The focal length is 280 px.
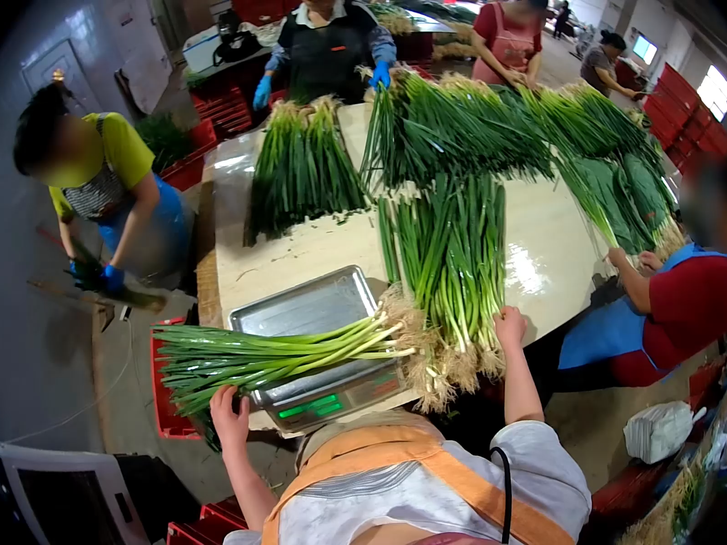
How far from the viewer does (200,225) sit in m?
0.90

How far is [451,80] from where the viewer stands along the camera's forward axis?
1.18 metres

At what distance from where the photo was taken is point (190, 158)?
1850 mm

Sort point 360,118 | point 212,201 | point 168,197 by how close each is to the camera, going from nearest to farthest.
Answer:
point 168,197 → point 212,201 → point 360,118

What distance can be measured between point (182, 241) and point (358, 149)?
2.481 feet

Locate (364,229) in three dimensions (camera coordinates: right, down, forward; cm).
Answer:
(0.2, -13.2, 86.0)

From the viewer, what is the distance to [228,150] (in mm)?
1086

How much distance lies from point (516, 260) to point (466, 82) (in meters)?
0.97

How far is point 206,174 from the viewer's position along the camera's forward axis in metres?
1.02

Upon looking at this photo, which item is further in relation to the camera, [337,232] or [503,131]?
[503,131]

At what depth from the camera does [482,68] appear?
126.4cm

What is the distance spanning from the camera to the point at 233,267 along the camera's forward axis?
2.668ft

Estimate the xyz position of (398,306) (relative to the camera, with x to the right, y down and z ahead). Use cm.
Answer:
(7.1, 6.9, 57.2)

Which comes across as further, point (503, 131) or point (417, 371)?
point (503, 131)

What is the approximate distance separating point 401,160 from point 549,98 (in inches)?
47.44

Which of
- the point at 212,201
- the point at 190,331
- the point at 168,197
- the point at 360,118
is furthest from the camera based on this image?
the point at 360,118

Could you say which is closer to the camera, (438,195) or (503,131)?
(438,195)

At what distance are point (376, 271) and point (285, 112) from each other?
34.50 inches

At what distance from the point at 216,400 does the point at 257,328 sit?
0.20 metres

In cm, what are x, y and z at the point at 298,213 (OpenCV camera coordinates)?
(-20.4, -18.6, 85.8)

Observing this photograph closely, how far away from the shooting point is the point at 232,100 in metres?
2.04

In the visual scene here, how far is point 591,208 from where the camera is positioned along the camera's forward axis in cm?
89.5

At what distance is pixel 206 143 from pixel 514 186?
2.16 metres
